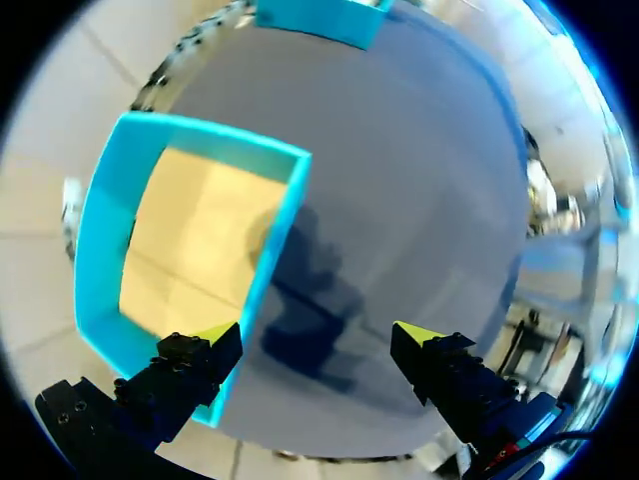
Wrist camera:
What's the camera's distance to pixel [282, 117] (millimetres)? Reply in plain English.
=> Pixel [282, 117] is at a depth of 324 mm.
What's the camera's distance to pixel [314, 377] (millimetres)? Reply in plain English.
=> Pixel [314, 377] is at a depth of 341 mm.
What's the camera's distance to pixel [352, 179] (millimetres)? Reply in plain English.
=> Pixel [352, 179] is at a depth of 341 mm.
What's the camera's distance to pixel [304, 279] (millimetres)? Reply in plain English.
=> Pixel [304, 279] is at a depth of 335 mm.
